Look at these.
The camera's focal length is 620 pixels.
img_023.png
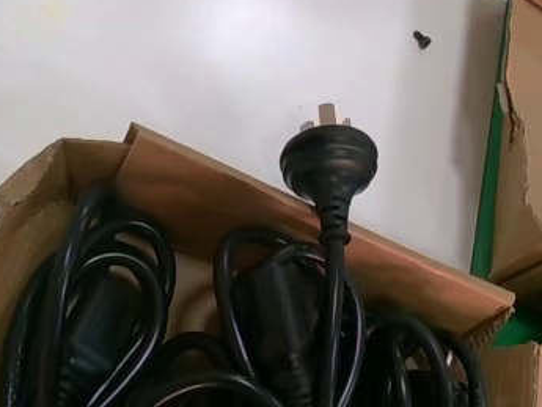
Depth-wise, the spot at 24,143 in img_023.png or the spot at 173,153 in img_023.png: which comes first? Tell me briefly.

Closer: the spot at 173,153 in img_023.png

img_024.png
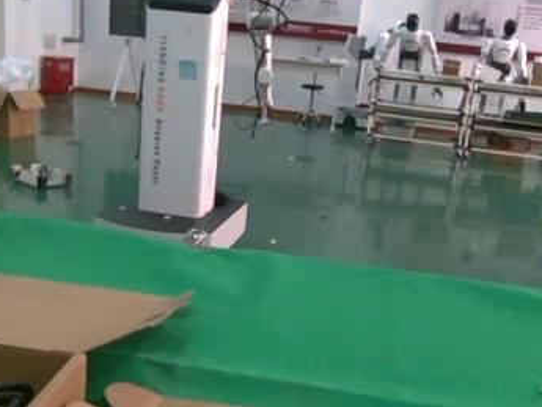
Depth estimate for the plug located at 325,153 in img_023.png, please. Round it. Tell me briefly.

Approximately 0.22 meters.

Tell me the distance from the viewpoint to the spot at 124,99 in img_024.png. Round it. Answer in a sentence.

That's 7.34 meters.

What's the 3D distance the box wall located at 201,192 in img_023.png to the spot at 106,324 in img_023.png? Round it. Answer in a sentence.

The distance is about 0.06 meters.

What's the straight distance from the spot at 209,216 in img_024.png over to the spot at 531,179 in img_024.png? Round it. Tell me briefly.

Estimated: 3.87 meters.

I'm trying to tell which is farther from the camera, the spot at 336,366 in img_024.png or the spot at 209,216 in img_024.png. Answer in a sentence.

The spot at 209,216 in img_024.png lies farther out.

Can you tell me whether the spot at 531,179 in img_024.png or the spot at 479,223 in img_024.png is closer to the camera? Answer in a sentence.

Pretty sure it's the spot at 479,223 in img_024.png.

